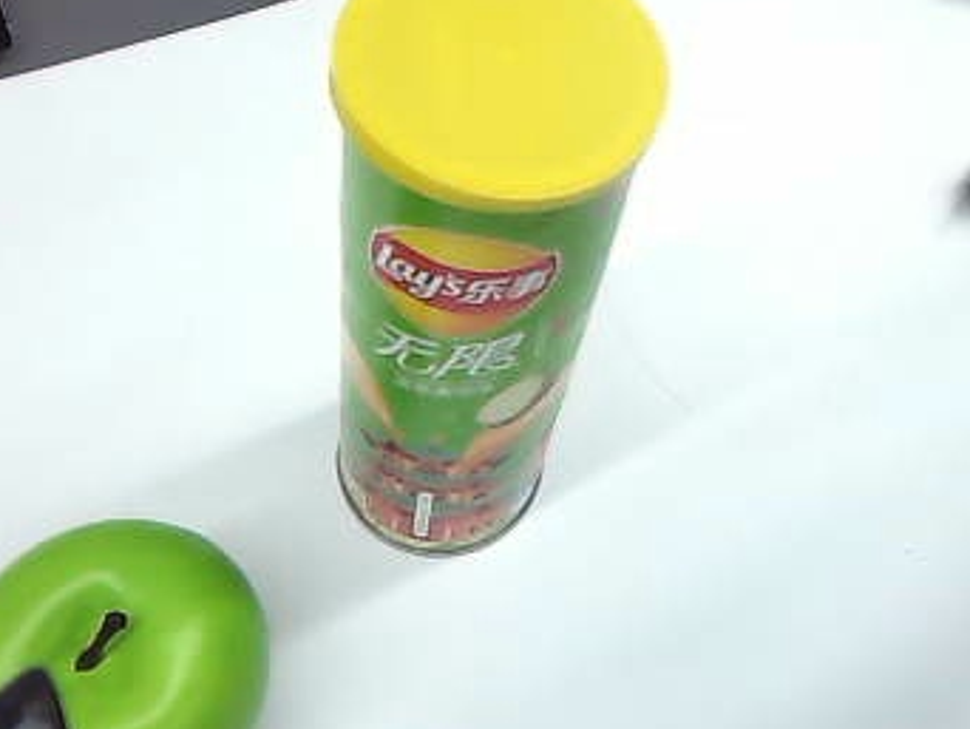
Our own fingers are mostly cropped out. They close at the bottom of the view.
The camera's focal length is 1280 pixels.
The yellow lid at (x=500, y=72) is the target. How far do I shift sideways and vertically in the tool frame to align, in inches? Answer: left: 1.2 inches, down: 1.1 inches
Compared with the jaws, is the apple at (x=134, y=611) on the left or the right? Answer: left
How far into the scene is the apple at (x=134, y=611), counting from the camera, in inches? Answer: approx. 12.9 inches
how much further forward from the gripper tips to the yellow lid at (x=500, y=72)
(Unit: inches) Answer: approx. 7.2 inches
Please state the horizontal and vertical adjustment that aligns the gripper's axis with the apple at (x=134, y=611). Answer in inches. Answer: left: 5.1 inches, down: 6.7 inches
